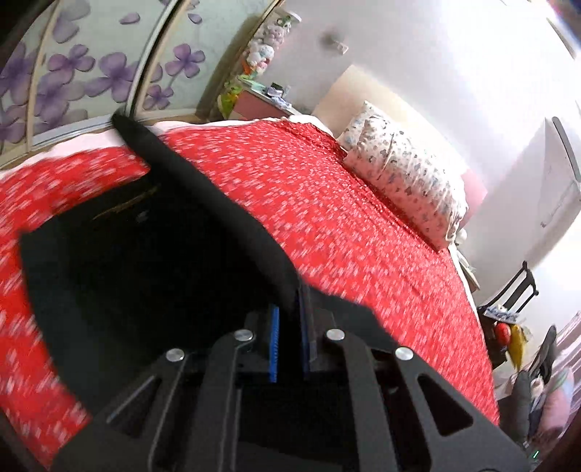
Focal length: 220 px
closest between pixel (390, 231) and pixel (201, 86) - pixel (390, 231)
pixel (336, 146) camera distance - 1151 mm
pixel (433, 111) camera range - 1212 mm
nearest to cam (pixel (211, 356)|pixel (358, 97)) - pixel (211, 356)
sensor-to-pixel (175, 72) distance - 1057 mm
